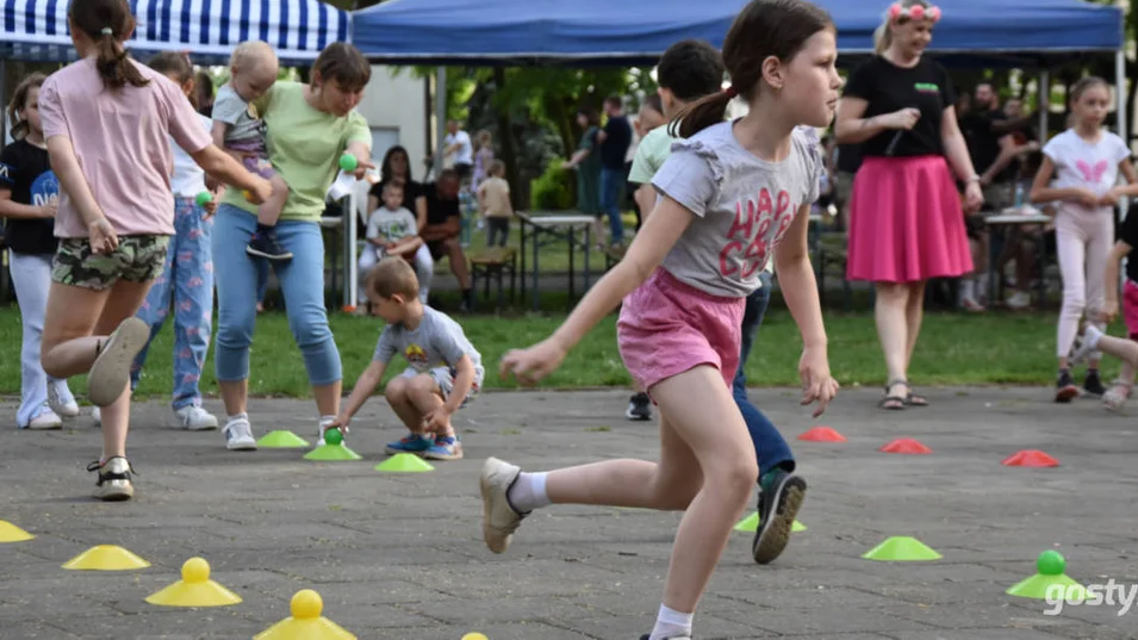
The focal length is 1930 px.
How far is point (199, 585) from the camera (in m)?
5.137
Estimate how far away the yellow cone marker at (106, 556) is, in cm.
564.1
